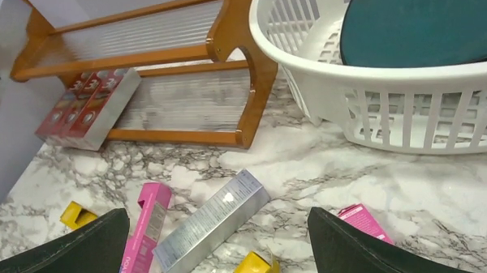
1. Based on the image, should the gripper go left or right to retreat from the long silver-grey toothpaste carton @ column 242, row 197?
left
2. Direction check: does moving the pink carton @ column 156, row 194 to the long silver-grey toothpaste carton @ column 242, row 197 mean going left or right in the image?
right
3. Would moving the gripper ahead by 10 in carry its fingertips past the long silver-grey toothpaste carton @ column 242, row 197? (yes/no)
yes
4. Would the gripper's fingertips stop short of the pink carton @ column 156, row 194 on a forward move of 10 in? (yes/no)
no
